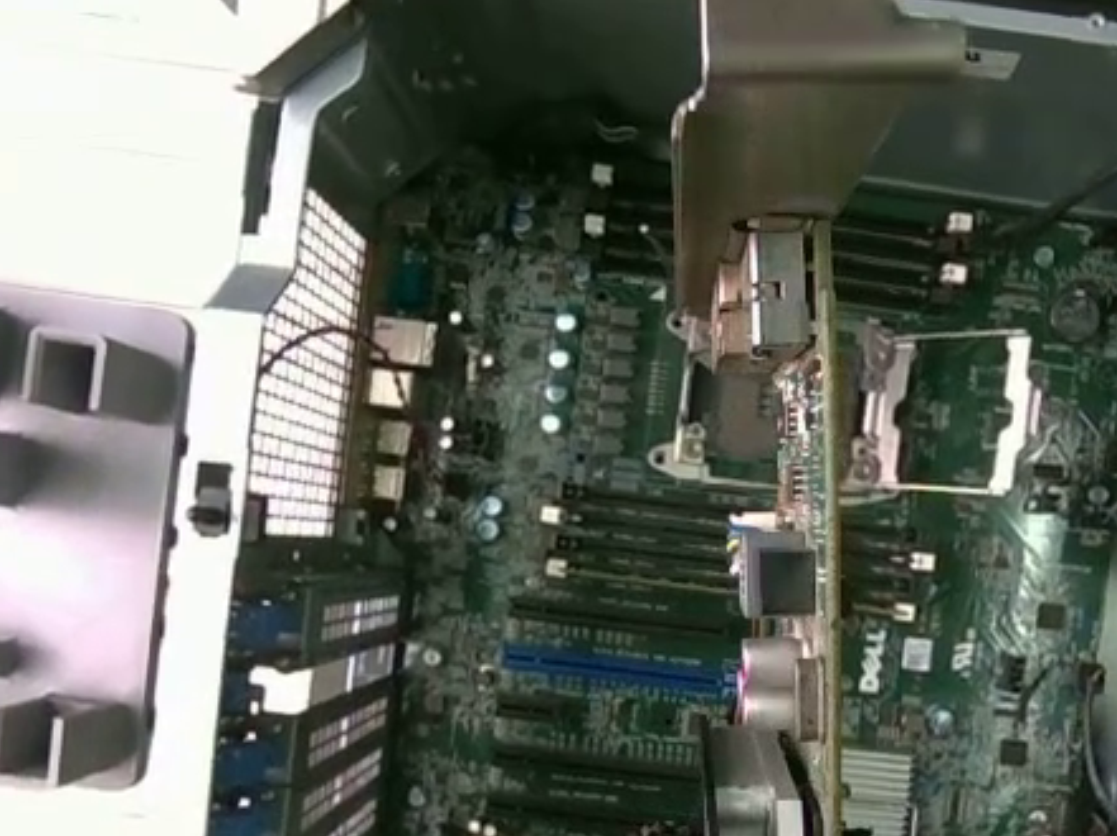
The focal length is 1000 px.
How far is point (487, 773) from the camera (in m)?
0.41
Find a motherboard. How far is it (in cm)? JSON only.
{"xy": [591, 462], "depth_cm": 41.0}
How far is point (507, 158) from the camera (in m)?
0.41
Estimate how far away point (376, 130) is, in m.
0.31
